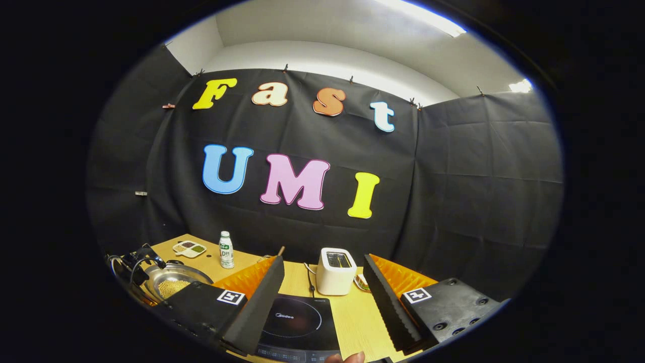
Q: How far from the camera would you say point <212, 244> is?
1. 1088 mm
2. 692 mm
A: 2. 692 mm
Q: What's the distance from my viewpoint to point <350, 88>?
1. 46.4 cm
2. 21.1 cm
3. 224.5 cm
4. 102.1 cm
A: 4. 102.1 cm
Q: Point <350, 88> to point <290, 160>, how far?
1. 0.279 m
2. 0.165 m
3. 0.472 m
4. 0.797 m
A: 4. 0.797 m
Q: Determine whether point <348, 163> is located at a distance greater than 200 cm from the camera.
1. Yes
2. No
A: 2. No
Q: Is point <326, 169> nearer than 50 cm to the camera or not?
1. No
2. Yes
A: 1. No
